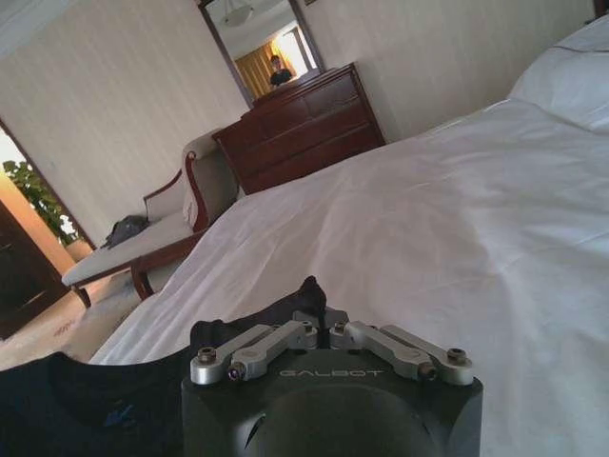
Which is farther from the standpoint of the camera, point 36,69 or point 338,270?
point 36,69

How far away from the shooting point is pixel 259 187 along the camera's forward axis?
9.651 ft

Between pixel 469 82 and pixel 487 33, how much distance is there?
13.21 inches

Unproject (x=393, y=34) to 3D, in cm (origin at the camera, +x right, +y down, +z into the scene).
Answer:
(69.7, -147.8, 276.9)

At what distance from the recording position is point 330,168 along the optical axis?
1211 millimetres

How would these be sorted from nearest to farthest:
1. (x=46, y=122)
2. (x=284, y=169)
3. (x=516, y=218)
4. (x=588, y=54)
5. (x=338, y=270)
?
(x=516, y=218), (x=338, y=270), (x=588, y=54), (x=284, y=169), (x=46, y=122)

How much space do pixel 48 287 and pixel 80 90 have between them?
2.333 m

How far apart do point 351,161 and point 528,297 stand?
89.6 cm

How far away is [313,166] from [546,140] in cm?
217.3

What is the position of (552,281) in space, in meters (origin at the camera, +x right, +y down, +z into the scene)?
(0.254, 0.050, 0.372)

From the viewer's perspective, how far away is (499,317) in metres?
0.373

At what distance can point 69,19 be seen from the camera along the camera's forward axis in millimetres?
3106

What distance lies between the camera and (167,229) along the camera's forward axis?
302.5 cm

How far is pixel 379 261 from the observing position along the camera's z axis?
57.0 cm

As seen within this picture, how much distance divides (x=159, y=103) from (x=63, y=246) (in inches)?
101.35

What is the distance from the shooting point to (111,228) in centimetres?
394.8

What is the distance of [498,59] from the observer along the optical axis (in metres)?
2.719

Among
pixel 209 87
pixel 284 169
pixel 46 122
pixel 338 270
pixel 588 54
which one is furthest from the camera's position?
pixel 46 122

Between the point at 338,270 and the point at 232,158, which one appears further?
the point at 232,158

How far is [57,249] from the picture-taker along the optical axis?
453.7 cm

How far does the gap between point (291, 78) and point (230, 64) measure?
1.659ft

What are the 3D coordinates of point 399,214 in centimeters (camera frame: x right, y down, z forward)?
(18.0, -3.2, 67.8)

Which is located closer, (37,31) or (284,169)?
(284,169)
